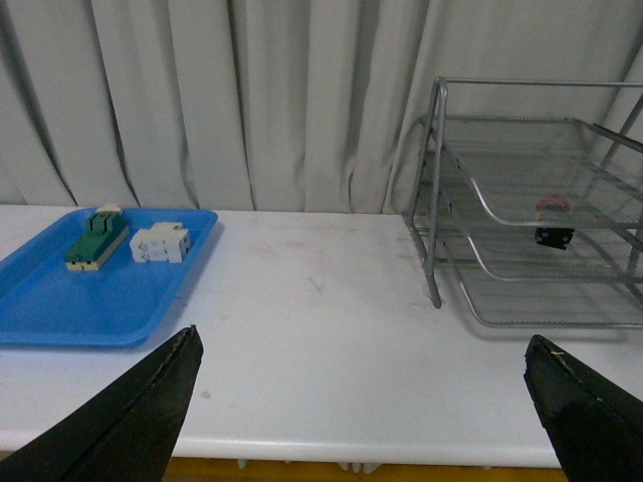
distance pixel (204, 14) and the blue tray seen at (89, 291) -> About 41.7 cm
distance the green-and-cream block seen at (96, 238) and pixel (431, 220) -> About 49.5 cm
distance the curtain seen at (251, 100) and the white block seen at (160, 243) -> About 26.2 cm
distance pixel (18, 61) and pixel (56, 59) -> About 6.6 cm
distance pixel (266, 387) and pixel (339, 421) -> About 8.1 cm
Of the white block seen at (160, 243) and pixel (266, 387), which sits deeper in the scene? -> The white block seen at (160, 243)
